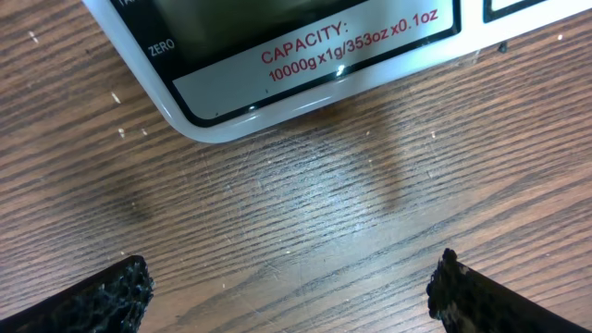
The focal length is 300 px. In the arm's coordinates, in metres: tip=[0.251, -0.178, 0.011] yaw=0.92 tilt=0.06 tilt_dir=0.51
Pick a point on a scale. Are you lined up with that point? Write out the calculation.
Scale: pixel (239, 63)
Spot straight below the gripper: (291, 229)
Error right in the picture ≈ -0.012 m
Error up in the picture ≈ 0.064 m
Picture right, in the arm's axes = (cos(yaw), sin(yaw)) = (cos(0.92), sin(0.92)) = (0.606, 0.796)
Picture up, in the arm's axes = (-sin(yaw), cos(yaw)) = (-0.796, 0.606)
Move = error right × picture right + error up × picture up = -0.012 × (0.606, 0.796) + 0.064 × (-0.796, 0.606) = (-0.058, 0.029) m
Goal = tip + move = (0.251, -0.178) + (-0.058, 0.029) = (0.193, -0.149) m
Distance to move = √((-0.058)² + 0.029²) = 0.065 m
Lined up (within 0.02 m)? 0.065 ≥ 0.02, so no
